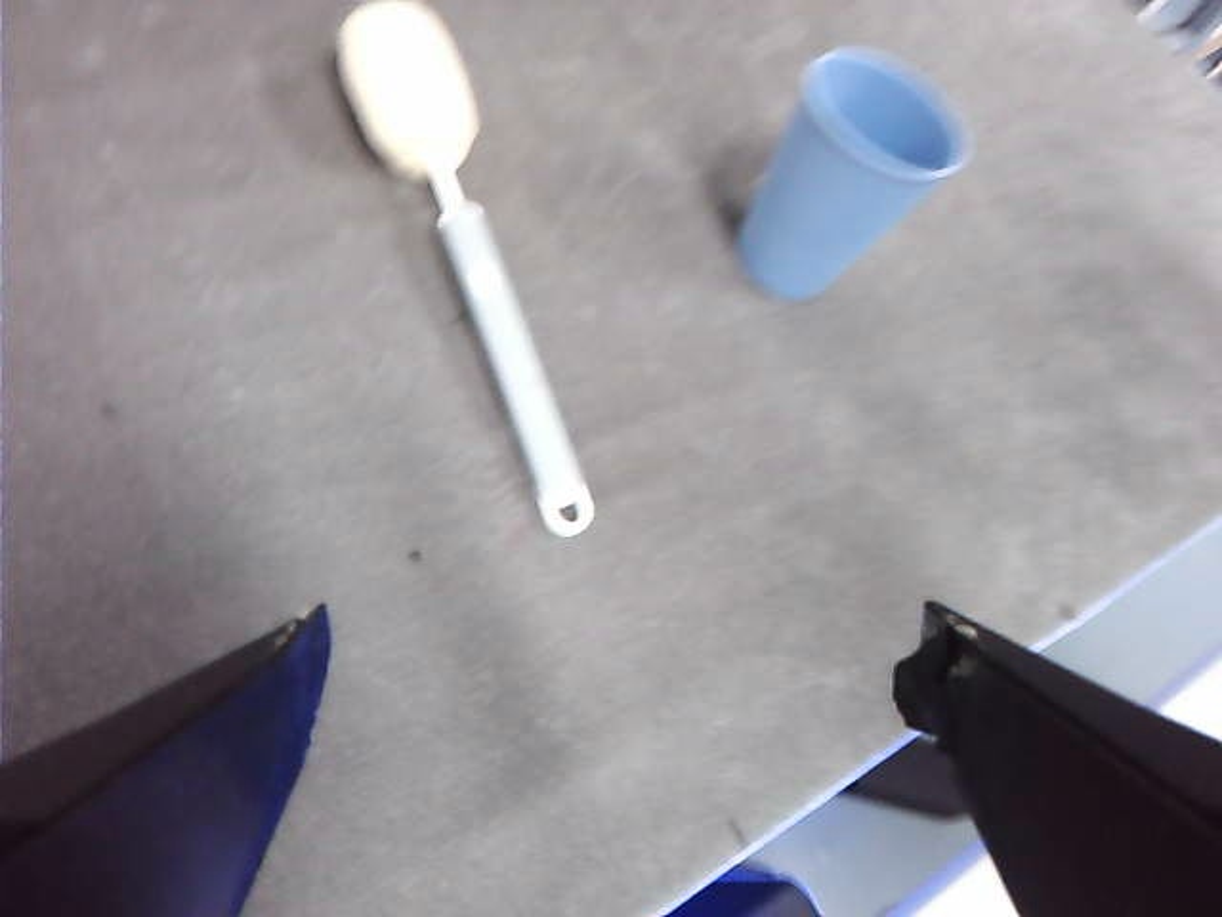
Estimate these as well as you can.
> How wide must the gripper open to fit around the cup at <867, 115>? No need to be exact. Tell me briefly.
The real width of the cup at <867, 115> is roughly 3 in.
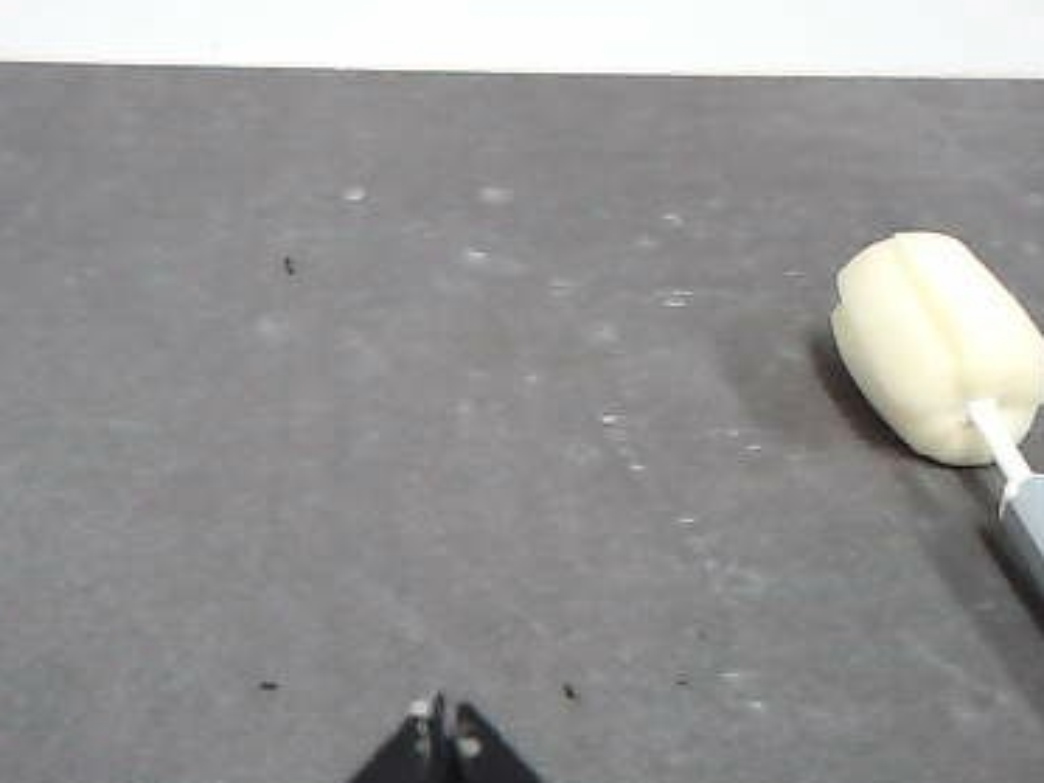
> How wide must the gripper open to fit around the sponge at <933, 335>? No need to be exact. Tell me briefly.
The real width of the sponge at <933, 335> is roughly 2 in.
